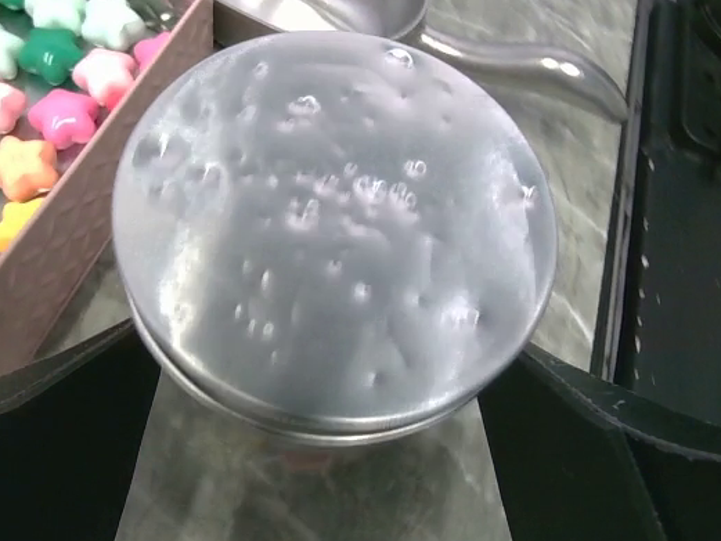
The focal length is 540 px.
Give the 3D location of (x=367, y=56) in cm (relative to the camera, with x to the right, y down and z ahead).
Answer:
(0.1, -4.6, 11.5)

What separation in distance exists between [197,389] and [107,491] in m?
0.044

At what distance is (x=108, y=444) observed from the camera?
0.112 metres

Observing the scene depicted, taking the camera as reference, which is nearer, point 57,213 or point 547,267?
point 547,267

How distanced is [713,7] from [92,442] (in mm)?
374

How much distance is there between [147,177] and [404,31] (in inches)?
6.12

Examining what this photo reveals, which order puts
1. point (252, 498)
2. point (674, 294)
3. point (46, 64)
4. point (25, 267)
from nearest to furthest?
point (25, 267), point (252, 498), point (46, 64), point (674, 294)

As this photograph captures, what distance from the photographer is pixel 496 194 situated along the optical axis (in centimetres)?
10.6

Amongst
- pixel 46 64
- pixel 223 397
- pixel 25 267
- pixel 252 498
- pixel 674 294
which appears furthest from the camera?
pixel 674 294

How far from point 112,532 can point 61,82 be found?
0.172 meters

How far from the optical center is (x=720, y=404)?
0.746 ft

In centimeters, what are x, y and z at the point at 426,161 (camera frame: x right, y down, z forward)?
(1.3, -2.1, 10.7)

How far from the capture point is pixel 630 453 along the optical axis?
71mm

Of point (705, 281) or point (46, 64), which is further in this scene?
point (705, 281)

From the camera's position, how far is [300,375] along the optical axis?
3.51 inches

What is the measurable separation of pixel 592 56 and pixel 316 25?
0.155 m

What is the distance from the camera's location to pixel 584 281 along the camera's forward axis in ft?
0.784

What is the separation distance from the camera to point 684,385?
228 millimetres

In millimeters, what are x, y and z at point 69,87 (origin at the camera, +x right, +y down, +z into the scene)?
(-116, -73, 209)

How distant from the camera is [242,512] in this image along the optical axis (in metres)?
0.171

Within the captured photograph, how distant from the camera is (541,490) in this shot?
0.330 ft

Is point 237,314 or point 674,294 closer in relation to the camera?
point 237,314

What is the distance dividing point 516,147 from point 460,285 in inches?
1.32
